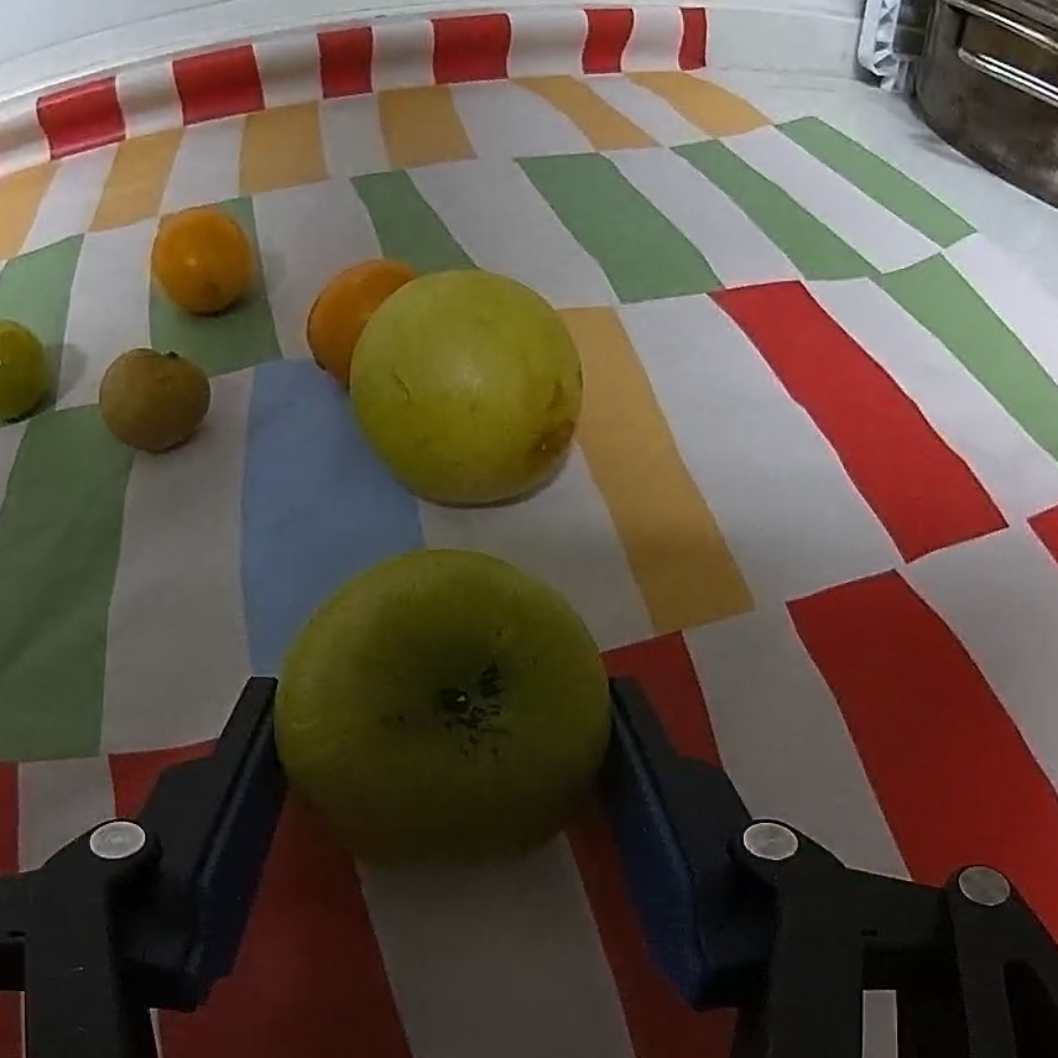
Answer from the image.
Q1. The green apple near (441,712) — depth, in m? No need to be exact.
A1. 0.09 m

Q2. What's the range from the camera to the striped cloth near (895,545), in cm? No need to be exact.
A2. 16 cm

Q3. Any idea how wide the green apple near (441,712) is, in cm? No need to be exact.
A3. 4 cm

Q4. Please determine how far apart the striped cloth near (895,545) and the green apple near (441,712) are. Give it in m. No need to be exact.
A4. 0.13 m

